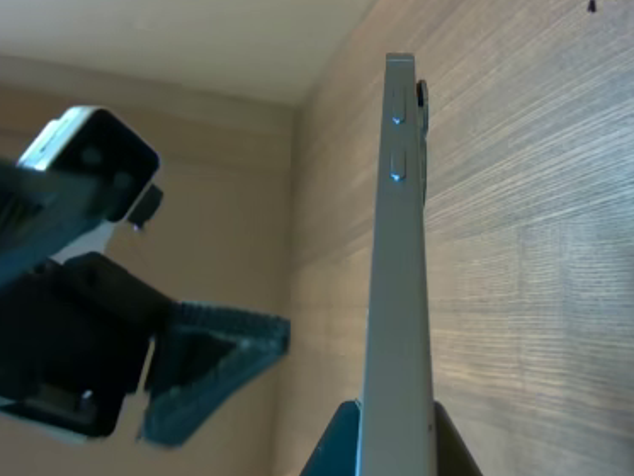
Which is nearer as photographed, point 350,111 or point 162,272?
point 350,111

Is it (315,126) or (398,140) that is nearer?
(398,140)

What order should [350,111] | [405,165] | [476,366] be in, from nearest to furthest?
[405,165] < [476,366] < [350,111]

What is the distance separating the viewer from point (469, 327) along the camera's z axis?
353mm

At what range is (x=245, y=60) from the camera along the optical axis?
0.771 meters

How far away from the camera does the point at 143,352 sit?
256 millimetres

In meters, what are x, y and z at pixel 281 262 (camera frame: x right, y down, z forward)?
(-0.052, 0.038, 0.889)

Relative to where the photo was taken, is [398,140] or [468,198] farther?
[468,198]

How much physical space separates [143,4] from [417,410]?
0.680 metres

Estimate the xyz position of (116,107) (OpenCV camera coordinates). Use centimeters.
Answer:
(-28.8, -19.1, 84.7)

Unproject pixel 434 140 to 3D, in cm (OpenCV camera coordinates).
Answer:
(9.4, -7.8, 42.8)

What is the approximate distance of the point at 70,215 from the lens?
0.161 meters

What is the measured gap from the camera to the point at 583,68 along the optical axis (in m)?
0.268

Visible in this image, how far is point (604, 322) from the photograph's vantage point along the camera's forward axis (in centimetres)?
24.1

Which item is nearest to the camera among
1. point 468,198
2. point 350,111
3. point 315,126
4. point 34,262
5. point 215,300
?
point 34,262

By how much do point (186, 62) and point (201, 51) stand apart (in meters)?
0.045

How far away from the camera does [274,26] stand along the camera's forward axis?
672 mm

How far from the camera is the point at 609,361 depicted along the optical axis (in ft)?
0.774

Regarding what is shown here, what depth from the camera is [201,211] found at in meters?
0.864

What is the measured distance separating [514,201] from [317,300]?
410 millimetres

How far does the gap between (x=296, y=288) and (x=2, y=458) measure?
1.382 feet

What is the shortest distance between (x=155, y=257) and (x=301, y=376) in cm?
28.1

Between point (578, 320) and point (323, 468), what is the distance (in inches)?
8.97
